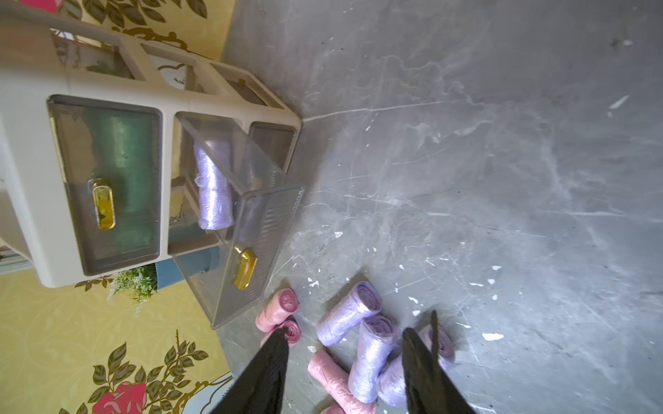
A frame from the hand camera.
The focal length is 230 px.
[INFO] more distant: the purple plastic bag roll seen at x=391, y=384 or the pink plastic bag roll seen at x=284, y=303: The pink plastic bag roll.
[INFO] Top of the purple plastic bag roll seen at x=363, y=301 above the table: 3 centimeters.
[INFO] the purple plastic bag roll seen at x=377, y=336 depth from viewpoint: 25 centimeters.
